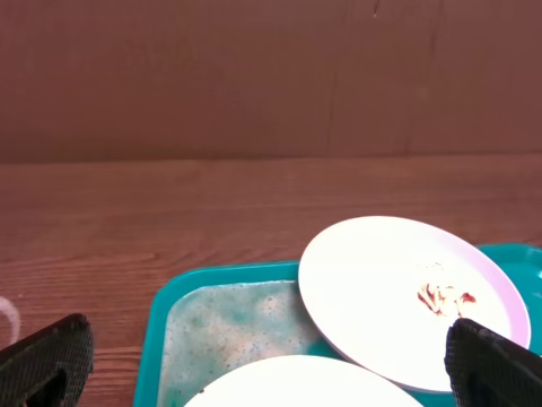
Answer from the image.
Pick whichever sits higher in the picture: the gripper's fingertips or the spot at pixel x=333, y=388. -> the gripper's fingertips
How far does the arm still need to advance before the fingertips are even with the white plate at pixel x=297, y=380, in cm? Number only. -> 7.4
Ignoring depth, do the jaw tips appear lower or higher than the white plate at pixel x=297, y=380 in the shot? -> higher
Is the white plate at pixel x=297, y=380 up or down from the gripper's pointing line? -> down
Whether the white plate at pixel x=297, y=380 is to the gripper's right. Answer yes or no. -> yes
